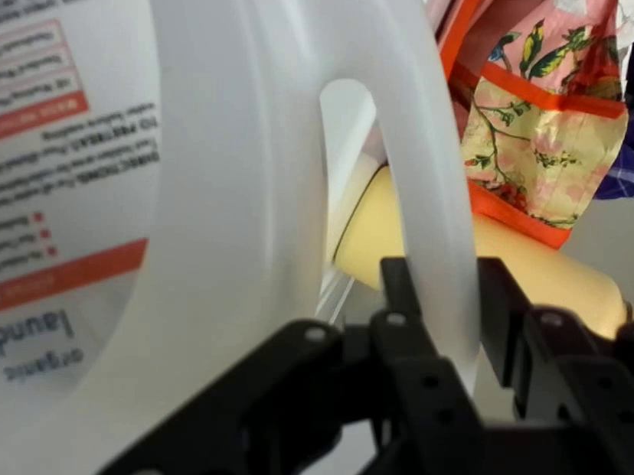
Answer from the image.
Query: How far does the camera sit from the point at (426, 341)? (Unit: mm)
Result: 118
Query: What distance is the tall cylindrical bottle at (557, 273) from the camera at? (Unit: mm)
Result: 394
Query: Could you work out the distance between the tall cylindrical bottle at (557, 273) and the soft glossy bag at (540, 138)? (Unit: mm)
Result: 109
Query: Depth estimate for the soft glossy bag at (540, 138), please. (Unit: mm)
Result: 336
